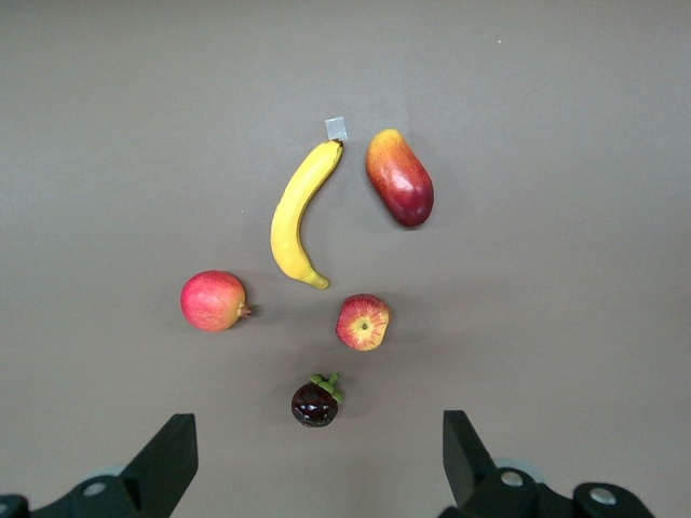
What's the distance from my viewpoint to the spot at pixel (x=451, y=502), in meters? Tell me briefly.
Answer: Roughly 0.602 metres.
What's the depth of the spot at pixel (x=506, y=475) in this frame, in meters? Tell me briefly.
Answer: Depth: 0.106 metres.
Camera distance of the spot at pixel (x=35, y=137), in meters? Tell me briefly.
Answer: Depth: 0.546 metres.
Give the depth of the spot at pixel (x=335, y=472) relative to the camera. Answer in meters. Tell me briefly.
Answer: Around 0.601 metres.
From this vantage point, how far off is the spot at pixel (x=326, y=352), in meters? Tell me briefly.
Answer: The depth is 0.575 metres.
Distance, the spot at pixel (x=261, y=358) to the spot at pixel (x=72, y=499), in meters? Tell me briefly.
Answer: approx 0.489 metres
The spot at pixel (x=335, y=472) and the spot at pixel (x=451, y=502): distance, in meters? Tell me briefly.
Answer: Looks like 0.175 metres.
